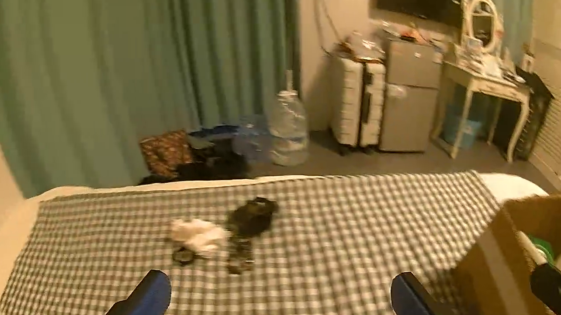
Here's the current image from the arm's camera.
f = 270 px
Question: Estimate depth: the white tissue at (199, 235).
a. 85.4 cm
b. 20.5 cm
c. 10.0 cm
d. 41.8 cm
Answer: d

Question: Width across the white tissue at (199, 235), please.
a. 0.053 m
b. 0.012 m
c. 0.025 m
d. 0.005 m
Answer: a

